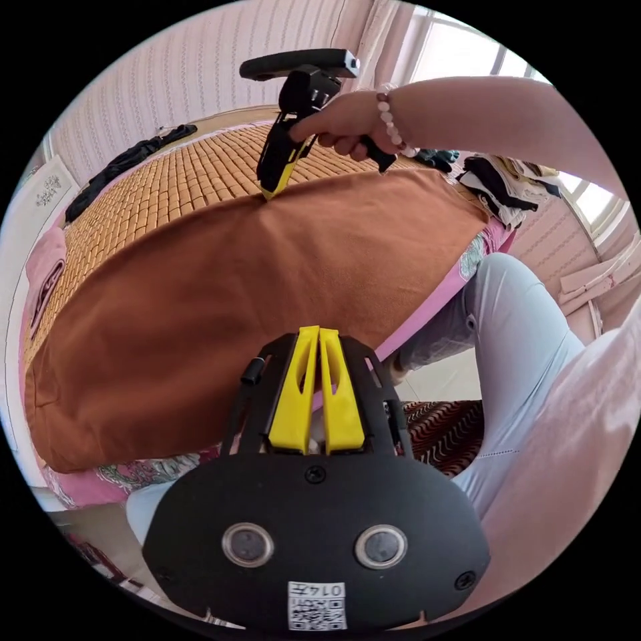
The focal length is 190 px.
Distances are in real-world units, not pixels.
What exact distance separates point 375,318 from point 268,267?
12.2 cm

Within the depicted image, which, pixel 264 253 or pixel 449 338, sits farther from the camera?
pixel 449 338

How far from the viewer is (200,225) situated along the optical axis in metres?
0.194

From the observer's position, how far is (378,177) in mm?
296

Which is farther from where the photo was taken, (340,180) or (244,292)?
(340,180)

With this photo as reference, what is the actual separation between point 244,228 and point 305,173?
20.3cm

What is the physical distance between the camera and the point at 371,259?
20.6 centimetres

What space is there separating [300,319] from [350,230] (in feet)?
0.456

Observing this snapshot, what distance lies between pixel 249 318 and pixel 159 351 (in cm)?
10.2

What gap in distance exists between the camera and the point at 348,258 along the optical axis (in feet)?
0.662

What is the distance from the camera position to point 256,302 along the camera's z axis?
0.171 metres

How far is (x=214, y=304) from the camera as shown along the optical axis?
0.167 m

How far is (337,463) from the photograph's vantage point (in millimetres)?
48

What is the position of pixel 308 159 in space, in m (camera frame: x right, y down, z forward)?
(-0.029, -0.380, 0.326)

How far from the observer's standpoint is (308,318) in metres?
0.171

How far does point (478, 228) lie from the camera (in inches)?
11.86

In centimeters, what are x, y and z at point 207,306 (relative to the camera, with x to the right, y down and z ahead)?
(-11.2, -2.0, 16.5)

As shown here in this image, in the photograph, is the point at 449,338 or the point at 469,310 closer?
the point at 469,310

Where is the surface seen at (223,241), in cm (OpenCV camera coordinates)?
(-11.6, -10.1, 19.2)

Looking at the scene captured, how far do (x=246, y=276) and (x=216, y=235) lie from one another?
0.270ft

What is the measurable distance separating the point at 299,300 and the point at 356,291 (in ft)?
0.192

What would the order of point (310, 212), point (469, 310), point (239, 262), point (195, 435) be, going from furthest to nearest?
point (469, 310), point (310, 212), point (239, 262), point (195, 435)

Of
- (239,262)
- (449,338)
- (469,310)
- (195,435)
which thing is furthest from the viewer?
(449,338)
